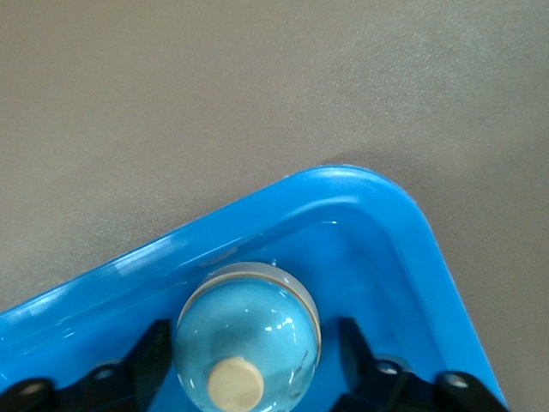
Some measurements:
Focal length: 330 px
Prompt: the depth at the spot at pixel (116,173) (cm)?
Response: approximately 15.9cm

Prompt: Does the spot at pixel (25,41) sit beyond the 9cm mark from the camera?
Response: yes

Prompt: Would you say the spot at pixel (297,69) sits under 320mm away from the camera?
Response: yes

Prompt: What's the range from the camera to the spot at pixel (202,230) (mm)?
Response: approximately 130mm

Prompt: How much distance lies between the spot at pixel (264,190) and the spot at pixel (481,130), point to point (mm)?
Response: approximately 102mm

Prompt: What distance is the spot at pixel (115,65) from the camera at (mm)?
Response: approximately 153mm

